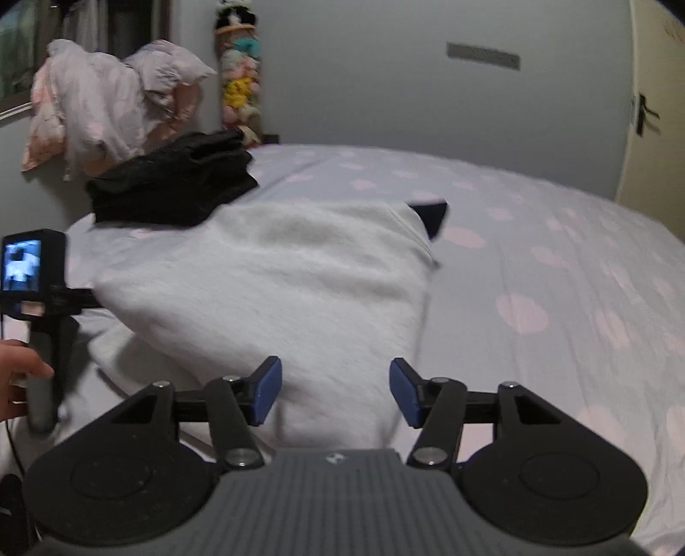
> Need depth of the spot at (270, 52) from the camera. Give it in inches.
64.6 inches.
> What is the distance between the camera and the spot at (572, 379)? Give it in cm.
21.9 centimeters.
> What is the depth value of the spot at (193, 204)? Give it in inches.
18.3 inches.
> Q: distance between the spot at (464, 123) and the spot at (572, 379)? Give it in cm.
172.8 centimeters.
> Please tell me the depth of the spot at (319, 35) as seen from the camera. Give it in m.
1.504 meters.
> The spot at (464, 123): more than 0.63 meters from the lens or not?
Yes.
